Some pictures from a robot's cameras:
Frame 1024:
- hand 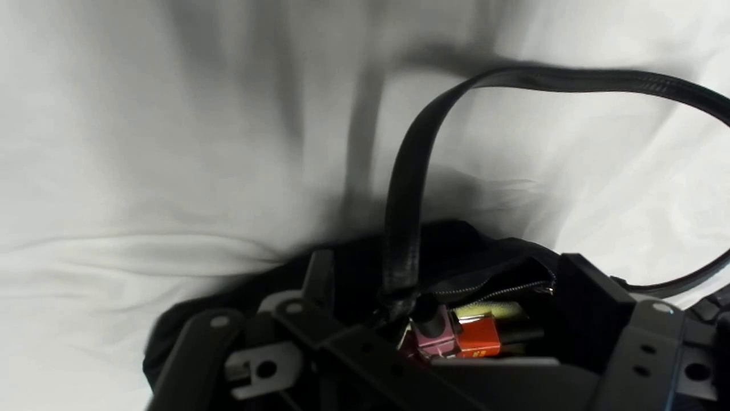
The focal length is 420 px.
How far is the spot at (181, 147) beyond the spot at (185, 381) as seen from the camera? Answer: 10.9 cm.
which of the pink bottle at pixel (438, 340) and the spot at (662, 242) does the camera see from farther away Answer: The spot at (662, 242).
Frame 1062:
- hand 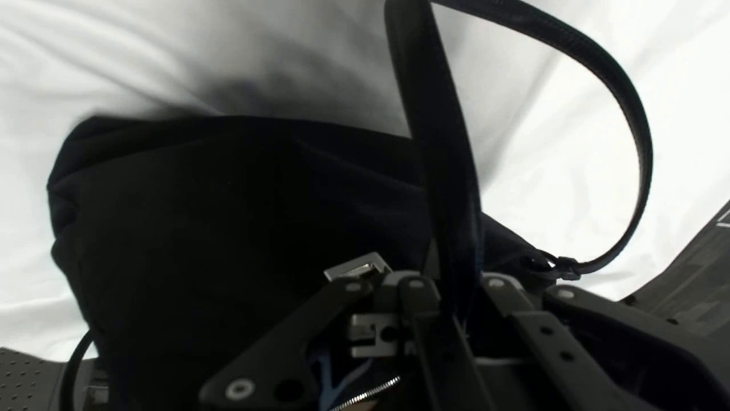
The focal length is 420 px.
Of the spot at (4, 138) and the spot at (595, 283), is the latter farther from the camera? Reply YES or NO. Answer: YES.
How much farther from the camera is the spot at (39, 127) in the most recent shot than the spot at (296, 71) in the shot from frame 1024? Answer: 7.5 cm.
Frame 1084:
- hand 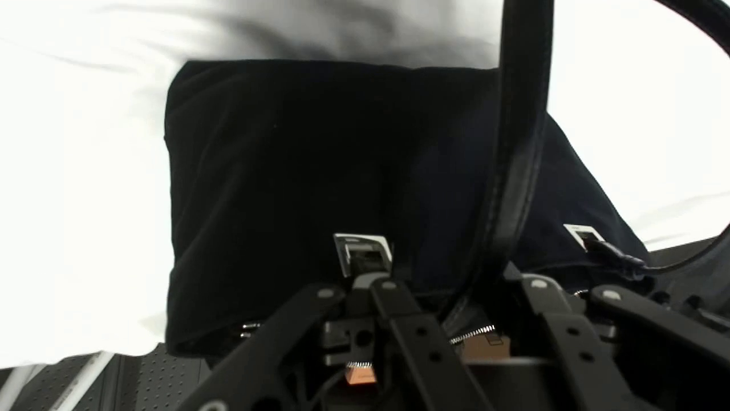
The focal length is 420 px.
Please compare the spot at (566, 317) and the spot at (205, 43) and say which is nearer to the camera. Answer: The spot at (566, 317).
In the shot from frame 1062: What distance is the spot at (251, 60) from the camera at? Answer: 26.7 cm.
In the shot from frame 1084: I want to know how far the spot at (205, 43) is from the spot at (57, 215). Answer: 19.0 cm.
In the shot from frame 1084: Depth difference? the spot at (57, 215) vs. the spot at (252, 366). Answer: 25.1 cm.
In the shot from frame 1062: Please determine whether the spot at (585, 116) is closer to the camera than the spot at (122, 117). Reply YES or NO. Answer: NO.
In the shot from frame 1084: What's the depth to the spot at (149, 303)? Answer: 40.3 cm.
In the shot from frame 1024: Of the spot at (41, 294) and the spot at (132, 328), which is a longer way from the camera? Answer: The spot at (132, 328).
